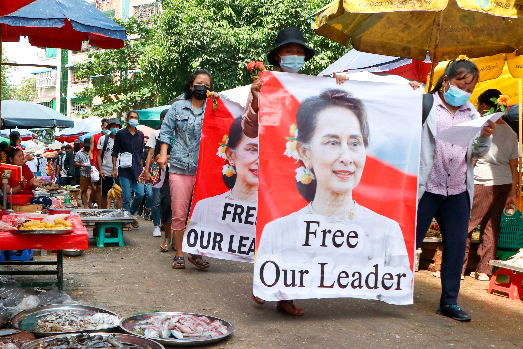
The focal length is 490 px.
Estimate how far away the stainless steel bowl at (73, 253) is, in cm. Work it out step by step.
Opposite edges: (62, 252), (82, 252)
Real size ≈ 24.6 cm
Size in the image = 82 - 62 = 20 px
Depth = focal length × real size / size in the image = 490 × 24.6 / 20 = 602.7 cm
